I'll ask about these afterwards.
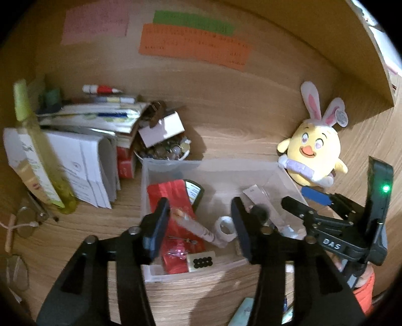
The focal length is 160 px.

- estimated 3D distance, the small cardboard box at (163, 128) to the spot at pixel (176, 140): 2.1 inches
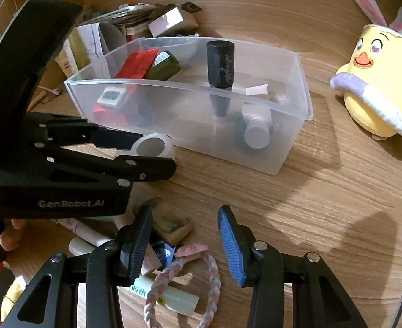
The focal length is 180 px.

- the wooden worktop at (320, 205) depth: 5.5 inches
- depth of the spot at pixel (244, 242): 3.2 inches
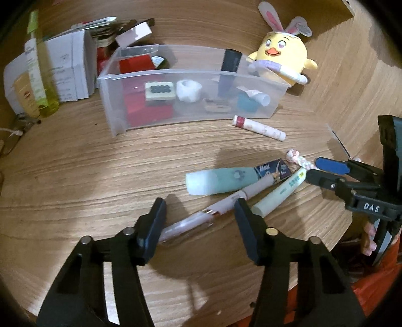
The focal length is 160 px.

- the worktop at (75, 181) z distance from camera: 4.8 inches
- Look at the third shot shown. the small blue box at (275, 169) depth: 6.4 inches
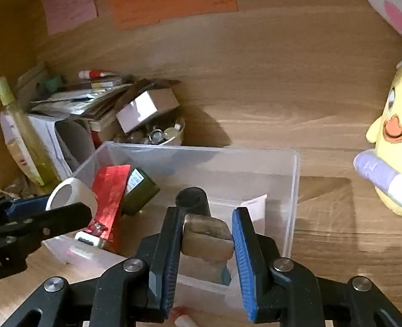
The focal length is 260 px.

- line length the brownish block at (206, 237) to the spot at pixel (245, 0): 11.8 inches
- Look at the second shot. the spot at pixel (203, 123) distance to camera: 5.8 inches
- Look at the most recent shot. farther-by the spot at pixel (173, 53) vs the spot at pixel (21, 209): 7.7 inches
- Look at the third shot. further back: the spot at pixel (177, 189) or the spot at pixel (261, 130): the spot at pixel (261, 130)
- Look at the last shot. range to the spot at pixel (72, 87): 18.2 inches
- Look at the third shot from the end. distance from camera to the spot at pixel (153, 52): 9.1 inches
